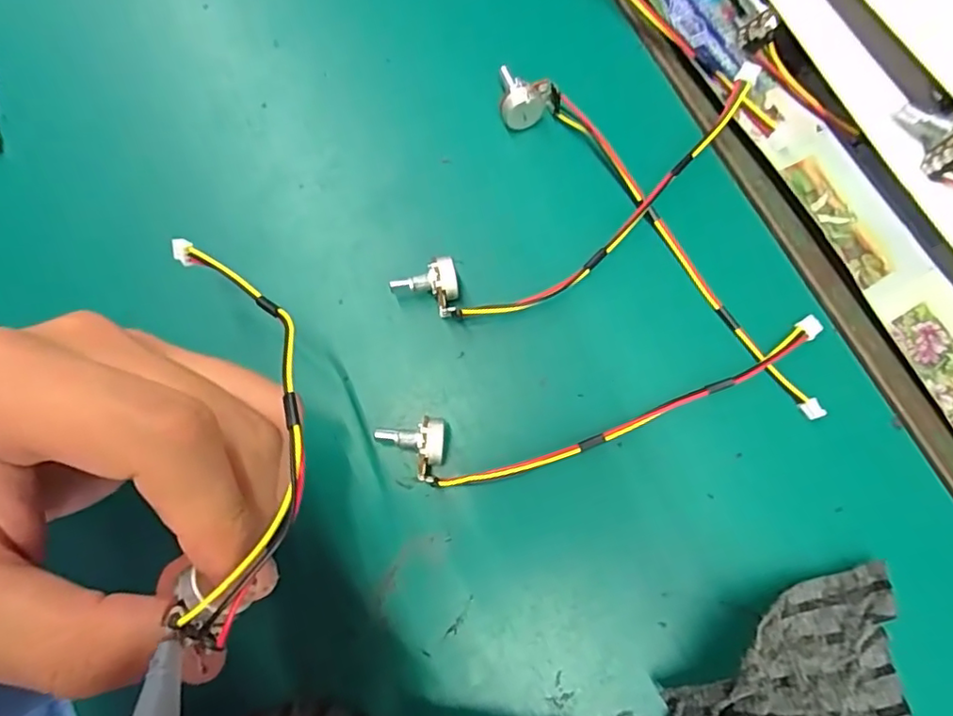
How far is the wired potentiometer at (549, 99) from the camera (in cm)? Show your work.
Endpoints: (502, 87), (827, 413)
True size ≈ 17.6 cm
Size in the image = √((827 − 502)² + (413 − 87)²) = 460 px
Focal length ≈ 580 px
Distance from the camera = focal length × true size ÷ size in the image = 580 × 17.6 ÷ 460 = 22.2 cm
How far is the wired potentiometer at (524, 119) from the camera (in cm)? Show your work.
Endpoints: (391, 289), (758, 67)
True size ≈ 16.2 cm
Size in the image = √((758 − 391)² + (289 − 67)²) = 429 px
Distance from the camera = focal length × true size ÷ size in the image = 580 × 16.2 ÷ 429 = 21.9 cm
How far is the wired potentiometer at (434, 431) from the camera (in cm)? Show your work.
Endpoints: (383, 442), (823, 326)
True size ≈ 16.1 cm
Size in the image = √((823 − 383)² + (442 − 326)²) = 455 px
Distance from the camera = focal length × true size ÷ size in the image = 580 × 16.1 ÷ 455 = 20.5 cm
